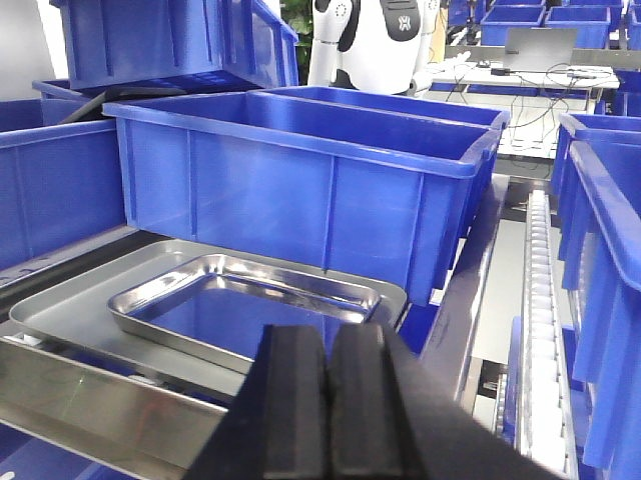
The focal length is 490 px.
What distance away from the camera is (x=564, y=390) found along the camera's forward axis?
41.6 centimetres

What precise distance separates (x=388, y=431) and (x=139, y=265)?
22.74 inches

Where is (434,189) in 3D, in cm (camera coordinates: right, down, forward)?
(11.6, -3.8, 51.0)

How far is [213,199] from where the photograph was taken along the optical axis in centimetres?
62.4

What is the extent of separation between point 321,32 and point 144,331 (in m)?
1.54

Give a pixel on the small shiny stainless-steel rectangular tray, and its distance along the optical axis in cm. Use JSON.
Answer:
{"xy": [246, 305], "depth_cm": 53.3}

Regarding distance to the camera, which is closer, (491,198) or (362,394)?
(362,394)

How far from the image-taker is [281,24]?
1.15 metres

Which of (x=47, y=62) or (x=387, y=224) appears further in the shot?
(x=47, y=62)

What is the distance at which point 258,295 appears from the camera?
0.55 metres

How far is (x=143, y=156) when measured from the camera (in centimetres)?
64.3

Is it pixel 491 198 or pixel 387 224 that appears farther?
pixel 491 198

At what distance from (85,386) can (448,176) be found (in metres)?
0.38

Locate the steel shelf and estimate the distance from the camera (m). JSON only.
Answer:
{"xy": [91, 400], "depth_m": 0.394}

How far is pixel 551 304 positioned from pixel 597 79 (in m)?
2.13

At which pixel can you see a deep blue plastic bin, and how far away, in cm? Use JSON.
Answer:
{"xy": [300, 190], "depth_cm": 56.9}

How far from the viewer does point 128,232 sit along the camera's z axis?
2.225ft

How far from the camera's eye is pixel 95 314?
49.4 centimetres

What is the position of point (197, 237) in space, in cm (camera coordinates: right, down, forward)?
(-16.7, 1.5, 65.5)

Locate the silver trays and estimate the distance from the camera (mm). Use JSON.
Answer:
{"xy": [200, 291], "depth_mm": 552}

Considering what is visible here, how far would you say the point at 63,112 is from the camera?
0.91 meters
